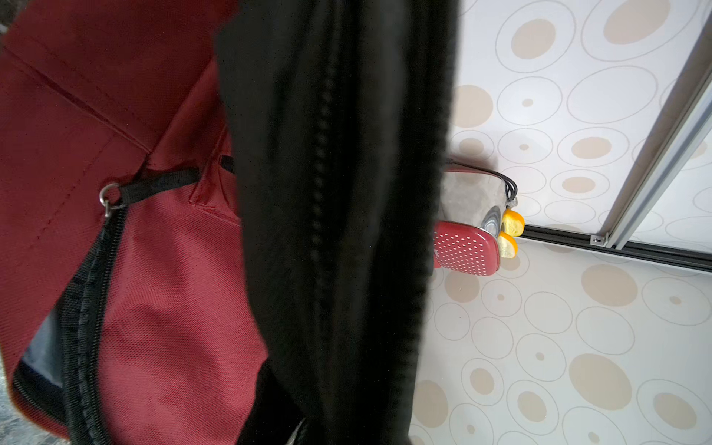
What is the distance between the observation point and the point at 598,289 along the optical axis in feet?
2.169

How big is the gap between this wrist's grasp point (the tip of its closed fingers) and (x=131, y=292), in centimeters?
14.0

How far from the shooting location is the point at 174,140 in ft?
0.488

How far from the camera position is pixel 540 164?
582 millimetres

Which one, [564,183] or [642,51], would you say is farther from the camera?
[564,183]

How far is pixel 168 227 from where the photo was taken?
0.159 m

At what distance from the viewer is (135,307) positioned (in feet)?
0.492

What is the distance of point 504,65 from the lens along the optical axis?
1.439 ft

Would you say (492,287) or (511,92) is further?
(492,287)

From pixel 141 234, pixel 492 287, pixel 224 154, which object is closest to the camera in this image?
pixel 141 234

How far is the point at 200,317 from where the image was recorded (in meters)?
0.180

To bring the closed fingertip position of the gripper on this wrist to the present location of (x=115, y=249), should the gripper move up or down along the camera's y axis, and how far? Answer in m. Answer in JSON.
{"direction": "up", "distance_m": 0.037}

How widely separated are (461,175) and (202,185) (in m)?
0.573

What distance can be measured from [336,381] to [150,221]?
149 millimetres

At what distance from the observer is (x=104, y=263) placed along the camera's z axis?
0.437ft

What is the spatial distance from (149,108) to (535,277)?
91.0 centimetres

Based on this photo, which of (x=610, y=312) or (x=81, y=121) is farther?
(x=610, y=312)

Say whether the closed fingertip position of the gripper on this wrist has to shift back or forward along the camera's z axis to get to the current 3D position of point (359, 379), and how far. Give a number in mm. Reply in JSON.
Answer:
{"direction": "back", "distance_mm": 32}

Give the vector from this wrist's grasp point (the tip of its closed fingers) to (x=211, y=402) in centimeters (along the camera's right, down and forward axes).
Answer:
(-10.5, 7.6, 8.9)

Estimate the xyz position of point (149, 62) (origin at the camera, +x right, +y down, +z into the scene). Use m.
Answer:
(-0.111, -0.081, 0.135)

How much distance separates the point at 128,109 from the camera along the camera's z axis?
0.129 meters

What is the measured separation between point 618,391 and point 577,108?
23.59 inches

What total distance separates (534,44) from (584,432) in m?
0.762

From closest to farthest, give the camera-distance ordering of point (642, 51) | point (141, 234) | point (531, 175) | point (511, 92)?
1. point (141, 234)
2. point (642, 51)
3. point (511, 92)
4. point (531, 175)

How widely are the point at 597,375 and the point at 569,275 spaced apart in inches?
9.11

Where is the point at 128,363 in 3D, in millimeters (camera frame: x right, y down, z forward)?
(-133, 79, 147)

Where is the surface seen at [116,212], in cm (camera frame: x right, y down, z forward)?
(-12.4, -0.5, 13.0)
